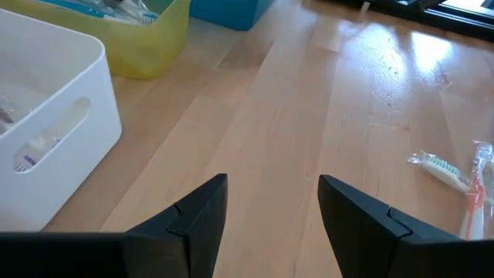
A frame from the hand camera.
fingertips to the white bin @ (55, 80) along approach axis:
0.128 m
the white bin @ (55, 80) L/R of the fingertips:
Left
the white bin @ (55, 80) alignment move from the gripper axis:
Left by 0.182 m, then up by 0.031 m
